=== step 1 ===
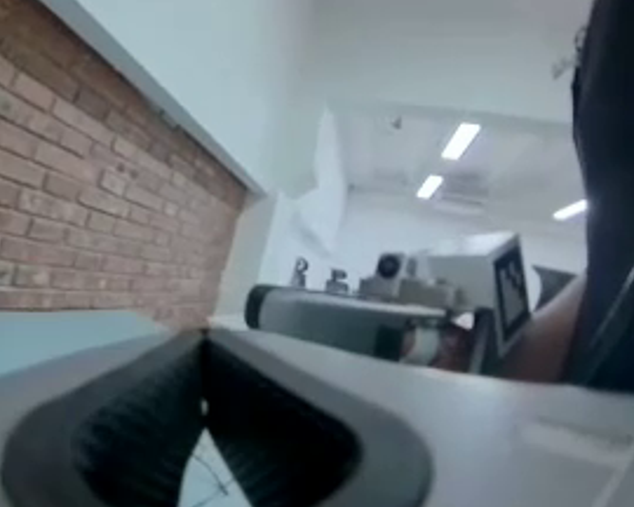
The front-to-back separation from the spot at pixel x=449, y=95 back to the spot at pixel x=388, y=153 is 330.5cm.
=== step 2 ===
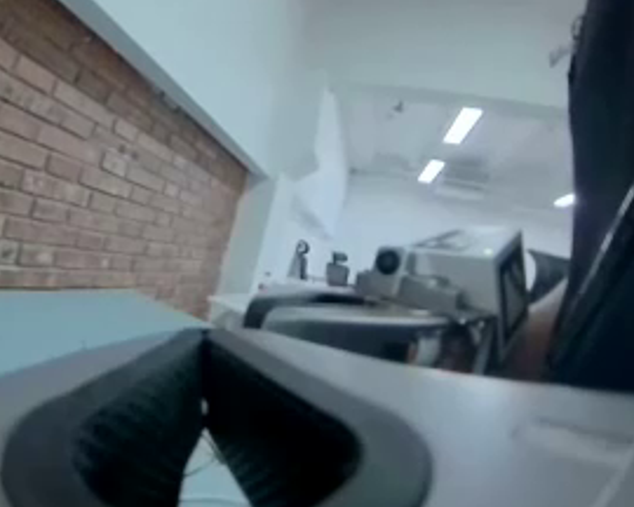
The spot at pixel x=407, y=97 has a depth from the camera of 217.3cm.
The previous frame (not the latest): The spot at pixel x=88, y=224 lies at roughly 81.7cm from the camera.
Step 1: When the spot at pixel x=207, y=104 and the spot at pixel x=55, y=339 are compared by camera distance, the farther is the spot at pixel x=207, y=104.
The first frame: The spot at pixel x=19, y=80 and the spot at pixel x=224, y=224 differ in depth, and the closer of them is the spot at pixel x=19, y=80.
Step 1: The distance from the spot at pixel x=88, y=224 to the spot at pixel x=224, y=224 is 101.1cm.
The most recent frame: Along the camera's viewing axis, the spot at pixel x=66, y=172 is 70.4cm out.
